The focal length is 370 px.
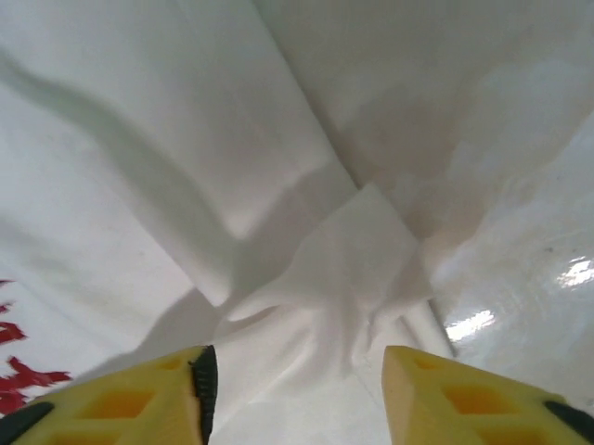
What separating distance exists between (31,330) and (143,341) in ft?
0.20

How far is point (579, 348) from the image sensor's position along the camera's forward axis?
0.385 feet

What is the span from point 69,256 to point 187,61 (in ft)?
0.31

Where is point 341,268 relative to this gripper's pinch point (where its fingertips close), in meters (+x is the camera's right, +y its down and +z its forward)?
(0.012, -0.023, 0.015)

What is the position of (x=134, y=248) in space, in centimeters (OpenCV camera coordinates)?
(-6.4, 0.9, 14.2)

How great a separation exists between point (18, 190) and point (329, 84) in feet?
0.43

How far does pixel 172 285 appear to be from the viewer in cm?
14.3

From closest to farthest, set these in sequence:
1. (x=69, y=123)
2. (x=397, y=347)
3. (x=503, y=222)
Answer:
(x=397, y=347)
(x=503, y=222)
(x=69, y=123)

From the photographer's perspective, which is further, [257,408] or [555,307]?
[257,408]

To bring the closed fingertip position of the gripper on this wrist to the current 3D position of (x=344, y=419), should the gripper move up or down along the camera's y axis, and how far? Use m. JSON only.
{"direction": "down", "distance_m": 0.042}

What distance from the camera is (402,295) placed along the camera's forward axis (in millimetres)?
109

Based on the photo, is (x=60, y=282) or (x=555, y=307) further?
(x=60, y=282)

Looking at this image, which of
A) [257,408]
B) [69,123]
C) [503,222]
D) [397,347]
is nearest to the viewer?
[397,347]

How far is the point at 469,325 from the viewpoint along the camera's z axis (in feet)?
0.40

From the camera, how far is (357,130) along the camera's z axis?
112 mm

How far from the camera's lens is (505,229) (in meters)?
0.11

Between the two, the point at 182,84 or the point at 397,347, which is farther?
the point at 182,84

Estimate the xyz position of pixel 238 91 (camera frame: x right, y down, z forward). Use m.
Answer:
(-0.019, -0.043, 0.115)

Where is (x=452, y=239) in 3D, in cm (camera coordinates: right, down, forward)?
(4.9, 0.4, 11.6)

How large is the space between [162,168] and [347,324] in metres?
0.08

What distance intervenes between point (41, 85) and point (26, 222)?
0.185 ft

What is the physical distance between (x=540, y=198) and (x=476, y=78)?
0.04 m

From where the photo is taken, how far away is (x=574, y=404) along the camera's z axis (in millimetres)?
124

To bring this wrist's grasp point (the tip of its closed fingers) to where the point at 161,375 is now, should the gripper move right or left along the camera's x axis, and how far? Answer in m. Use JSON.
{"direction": "left", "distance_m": 0.028}

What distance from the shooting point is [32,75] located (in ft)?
0.42

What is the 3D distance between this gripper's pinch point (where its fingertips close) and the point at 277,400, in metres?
0.05

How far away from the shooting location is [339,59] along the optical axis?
0.11 m
